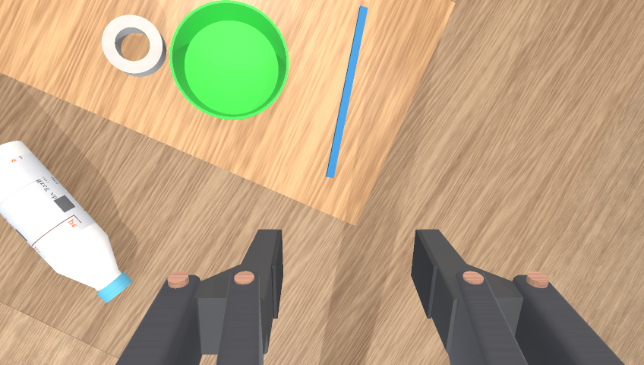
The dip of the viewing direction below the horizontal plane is 79 deg.
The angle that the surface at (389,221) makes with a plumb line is 90 deg.
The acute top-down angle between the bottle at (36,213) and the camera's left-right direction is 52 deg.
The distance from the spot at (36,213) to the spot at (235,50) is 9.5 inches.
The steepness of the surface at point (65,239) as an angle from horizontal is 18 deg.
